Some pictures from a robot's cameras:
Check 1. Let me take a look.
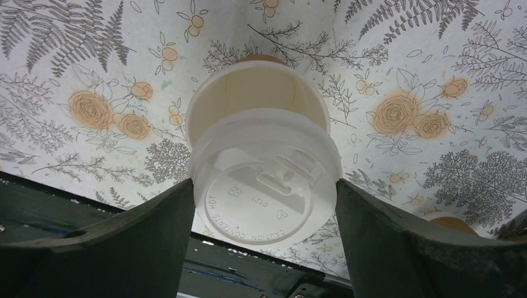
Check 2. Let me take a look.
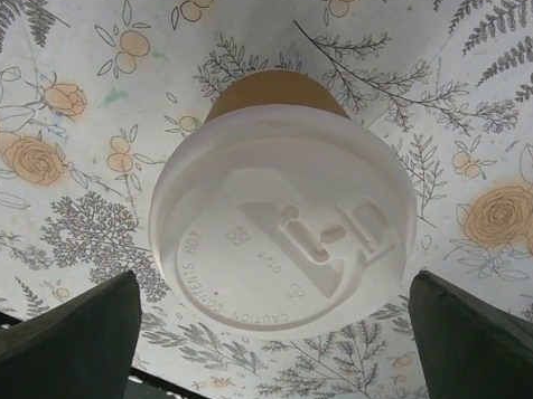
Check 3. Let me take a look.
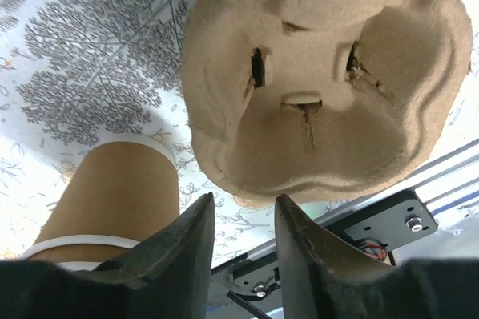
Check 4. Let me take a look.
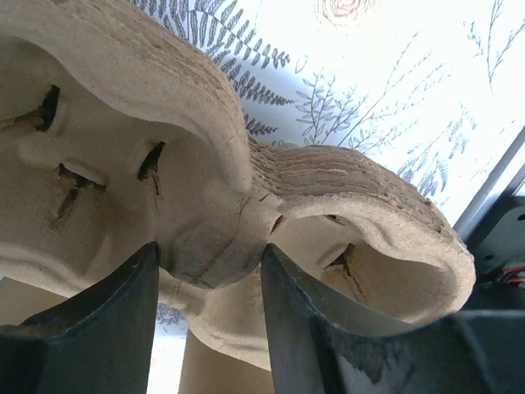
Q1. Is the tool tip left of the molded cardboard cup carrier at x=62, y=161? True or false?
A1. false

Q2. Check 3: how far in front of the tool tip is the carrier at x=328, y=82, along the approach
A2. 2.3 inches

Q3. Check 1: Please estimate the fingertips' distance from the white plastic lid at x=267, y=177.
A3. 0.5 inches

